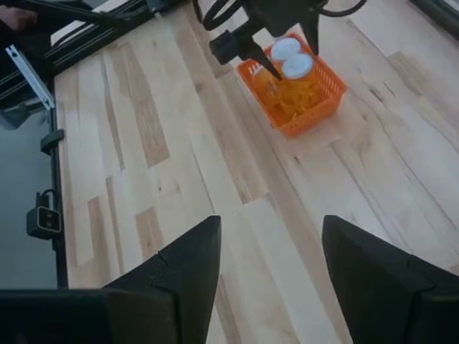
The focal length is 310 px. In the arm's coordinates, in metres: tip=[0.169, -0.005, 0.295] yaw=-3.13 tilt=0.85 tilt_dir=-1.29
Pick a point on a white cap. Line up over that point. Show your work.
White cap: at (297, 65)
Spot straight below the gripper: (327, 294)
Offset right in the picture: about -0.002 m
Offset up in the picture: about 0.304 m
Picture right, in the arm's axes = (cos(yaw), sin(yaw)) = (cos(-3.13), sin(-3.13)) = (-1.000, -0.012)
Picture up, in the arm's axes = (-sin(yaw), cos(yaw)) = (0.012, -1.000)
Move = offset right * picture right + offset up * picture up = -0.002 * (-1.000, -0.012) + 0.304 * (0.012, -1.000) = (0.006, -0.304) m
New position = tip + move = (0.169, -0.005) + (0.006, -0.304) = (0.175, -0.309) m
Distance to move = sqrt(0.006^2 + (-0.304)^2) = 0.304 m
Lined up before moving (within 0.02 m)? 0.304 >= 0.02, so no
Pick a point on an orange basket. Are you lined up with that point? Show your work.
Orange basket: at (332, 86)
Spot straight below the gripper: (327, 294)
Offset right in the picture: about 0.042 m
Offset up in the picture: about 0.285 m
Picture right, in the arm's axes = (cos(yaw), sin(yaw)) = (cos(-3.13), sin(-3.13)) = (-1.000, -0.012)
Picture up, in the arm's axes = (-sin(yaw), cos(yaw)) = (0.012, -1.000)
Move = offset right * picture right + offset up * picture up = 0.042 * (-1.000, -0.012) + 0.285 * (0.012, -1.000) = (-0.039, -0.286) m
New position = tip + move = (0.169, -0.005) + (-0.039, -0.286) = (0.130, -0.291) m
Distance to move = sqrt((-0.039)^2 + (-0.286)^2) = 0.289 m
Lined up (within 0.02 m)? 0.289 >= 0.02, so no
